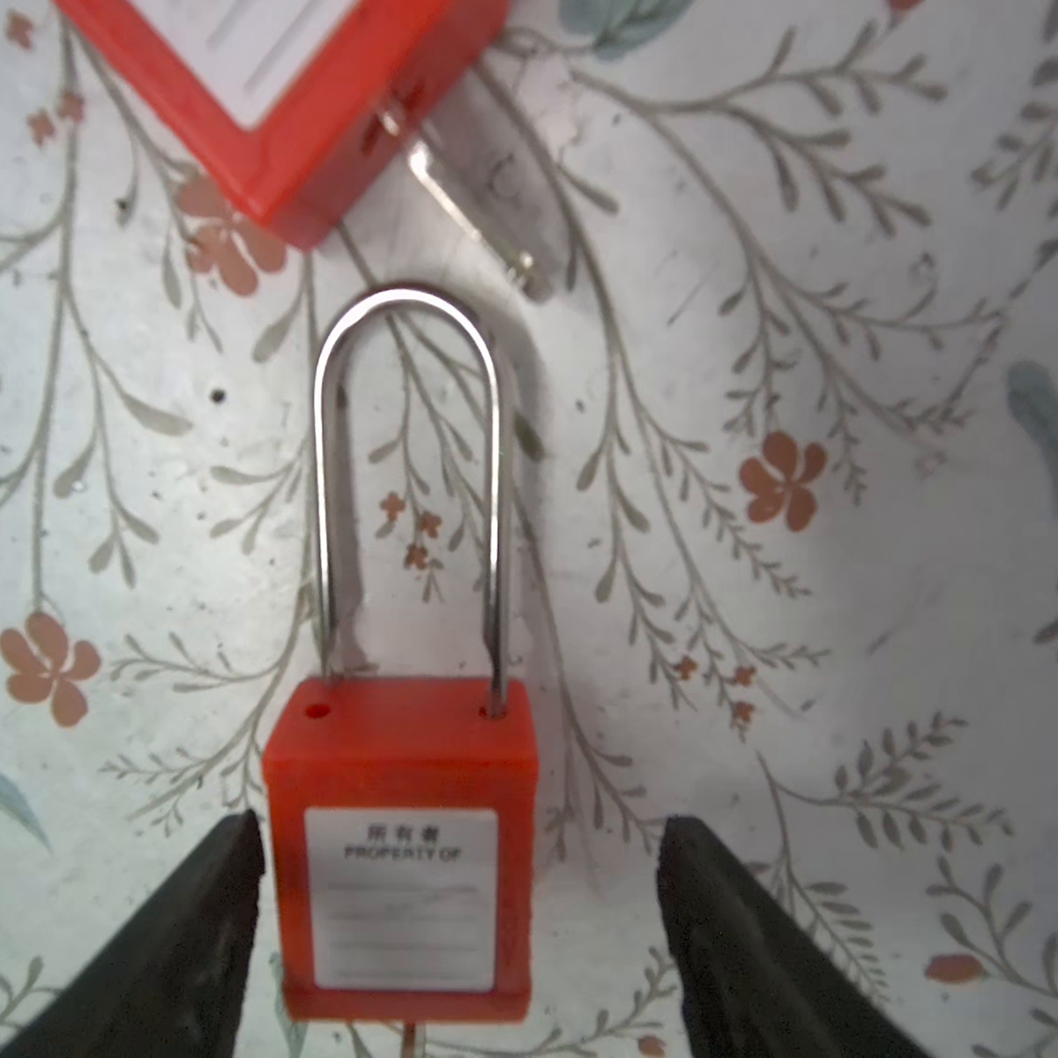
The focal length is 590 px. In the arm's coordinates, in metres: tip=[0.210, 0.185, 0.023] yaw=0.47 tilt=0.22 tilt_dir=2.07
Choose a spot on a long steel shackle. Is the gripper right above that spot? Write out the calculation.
Long steel shackle: pixel (406, 301)
Where the gripper would land: (456, 851)
Error right in the picture ~ -0.006 m
Error up in the picture ~ 0.078 m
Picture right, in the arm's axes = (cos(yaw), sin(yaw)) = (cos(0.47), sin(0.47)) = (0.892, 0.453)
Picture up, in the arm's axes = (-sin(yaw), cos(yaw)) = (-0.453, 0.892)
Move = error right * picture right + error up * picture up = -0.006 * (0.892, 0.453) + 0.078 * (-0.453, 0.892) = (-0.041, 0.067) m
Target = tip + move = (0.210, 0.185) + (-0.041, 0.067) = (0.169, 0.252) m
Length of the move = sqrt((-0.041)**2 + 0.067**2) = 0.079 m
Lined up (within 0.02 m)? 0.079 >= 0.02, so no
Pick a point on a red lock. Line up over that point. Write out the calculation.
Red lock: pixel (402, 761)
Where the gripper would land: (456, 851)
Error right in the picture ~ -0.007 m
Error up in the picture ~ 0.021 m
Picture right, in the arm's axes = (cos(yaw), sin(yaw)) = (cos(0.47), sin(0.47)) = (0.892, 0.453)
Picture up, in the arm's axes = (-sin(yaw), cos(yaw)) = (-0.453, 0.892)
Move = error right * picture right + error up * picture up = -0.007 * (0.892, 0.453) + 0.021 * (-0.453, 0.892) = (-0.016, 0.016) m
Target = tip + move = (0.210, 0.185) + (-0.016, 0.016) = (0.194, 0.201) m
Length of the move = sqrt((-0.016)**2 + 0.016**2) = 0.023 m
Lined up to begin with (within 0.02 m)? 0.023 >= 0.02, so no
